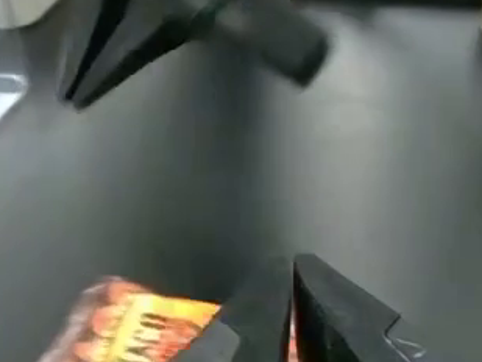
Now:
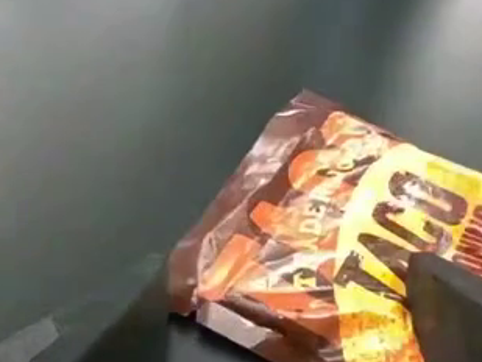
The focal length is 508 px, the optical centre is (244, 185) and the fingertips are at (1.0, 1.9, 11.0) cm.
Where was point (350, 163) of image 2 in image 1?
[120, 312]
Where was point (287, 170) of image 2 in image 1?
[90, 322]
